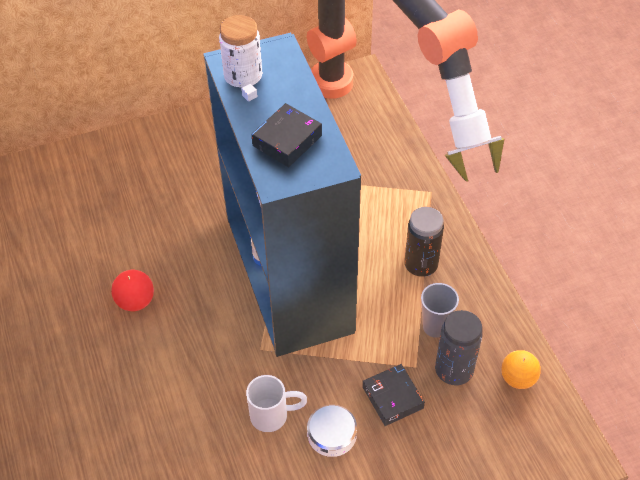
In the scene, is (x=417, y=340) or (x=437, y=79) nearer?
(x=417, y=340)

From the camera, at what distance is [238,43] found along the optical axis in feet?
4.892

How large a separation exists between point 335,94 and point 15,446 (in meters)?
0.997

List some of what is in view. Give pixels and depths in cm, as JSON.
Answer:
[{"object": "box", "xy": [393, 394], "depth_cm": 171.1}]

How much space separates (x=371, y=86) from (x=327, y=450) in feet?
2.934

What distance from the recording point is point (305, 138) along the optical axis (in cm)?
146.6

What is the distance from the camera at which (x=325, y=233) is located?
153.7cm

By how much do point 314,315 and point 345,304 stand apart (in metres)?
0.058

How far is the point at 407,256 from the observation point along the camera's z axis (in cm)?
186.2

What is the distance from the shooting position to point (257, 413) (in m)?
1.649

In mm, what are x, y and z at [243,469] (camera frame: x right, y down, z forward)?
(-129, 388, 1659)

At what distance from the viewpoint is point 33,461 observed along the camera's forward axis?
1.672 meters

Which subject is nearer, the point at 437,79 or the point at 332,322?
the point at 332,322

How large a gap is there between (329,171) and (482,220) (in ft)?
4.642

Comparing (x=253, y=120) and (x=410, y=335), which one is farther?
(x=410, y=335)

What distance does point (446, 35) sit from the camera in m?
1.724

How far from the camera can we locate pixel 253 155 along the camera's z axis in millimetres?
1485

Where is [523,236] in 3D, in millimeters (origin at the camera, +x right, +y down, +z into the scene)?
(575, -10, 2769)
